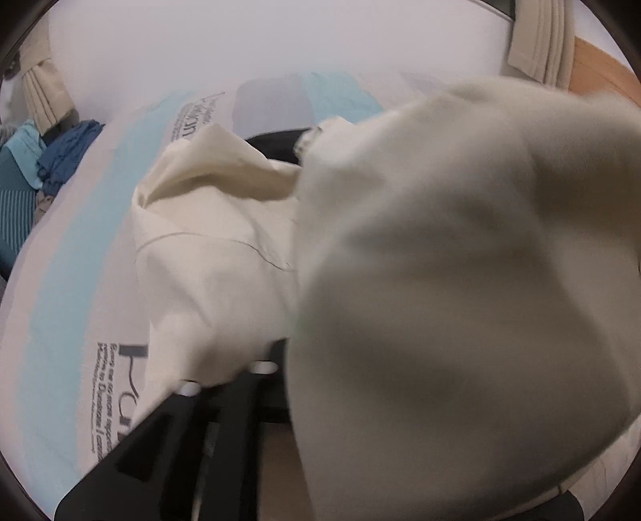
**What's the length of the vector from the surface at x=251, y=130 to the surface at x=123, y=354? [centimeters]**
35.5 centimeters

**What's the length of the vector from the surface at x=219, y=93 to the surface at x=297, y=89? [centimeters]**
20.9 centimeters

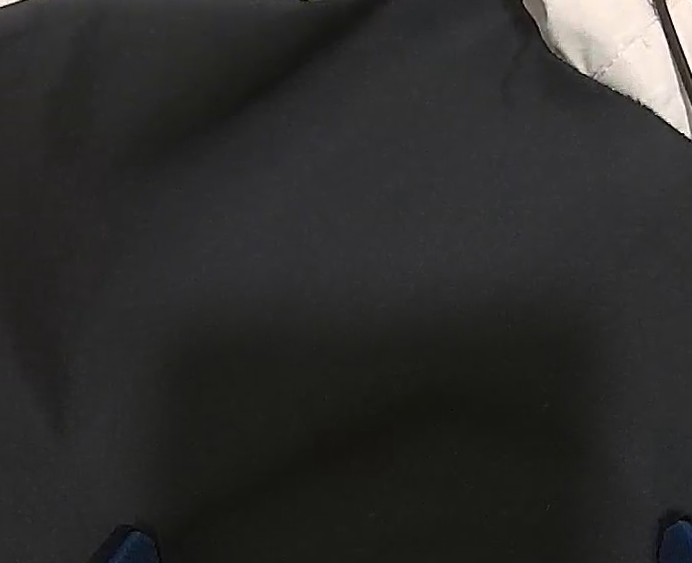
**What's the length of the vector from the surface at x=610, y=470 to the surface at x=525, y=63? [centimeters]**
8.9 centimeters

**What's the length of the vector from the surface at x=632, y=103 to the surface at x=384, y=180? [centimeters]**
5.8 centimeters

